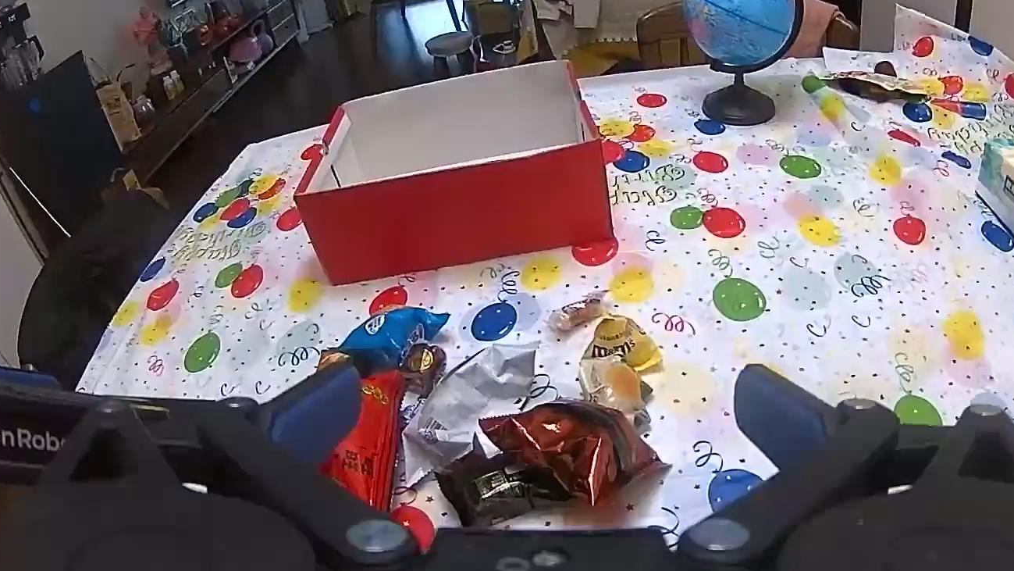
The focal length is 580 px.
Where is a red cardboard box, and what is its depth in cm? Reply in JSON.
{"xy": [478, 167], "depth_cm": 49.2}
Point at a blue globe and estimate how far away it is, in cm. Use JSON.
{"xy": [738, 1], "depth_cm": 61.2}
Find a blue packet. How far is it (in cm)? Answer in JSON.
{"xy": [391, 333], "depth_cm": 43.5}
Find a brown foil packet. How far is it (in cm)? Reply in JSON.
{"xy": [591, 449], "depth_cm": 31.2}
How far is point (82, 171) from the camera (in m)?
1.95
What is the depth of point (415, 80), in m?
3.21
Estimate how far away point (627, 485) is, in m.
0.35
